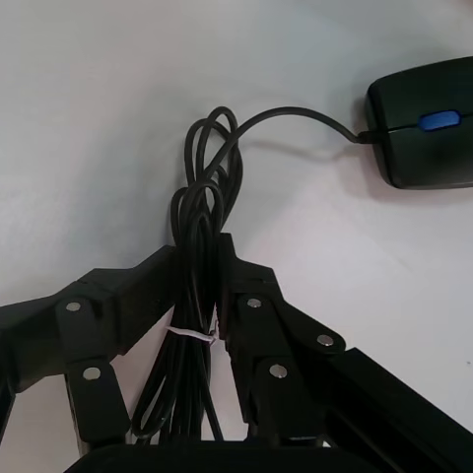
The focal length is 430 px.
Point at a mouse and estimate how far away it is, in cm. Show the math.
Pixel: (463, 123)
Endpoints: (454, 59), (472, 185)
Size in pixels = √((472 − 454)² + (185 − 59)²) = 127 px
True size ≈ 5.8 cm
Depth = focal length × true size ÷ size in pixels = 430 × 5.8 ÷ 127 = 19.6 cm
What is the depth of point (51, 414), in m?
0.17
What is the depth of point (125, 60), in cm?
18.8
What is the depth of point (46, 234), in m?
0.17
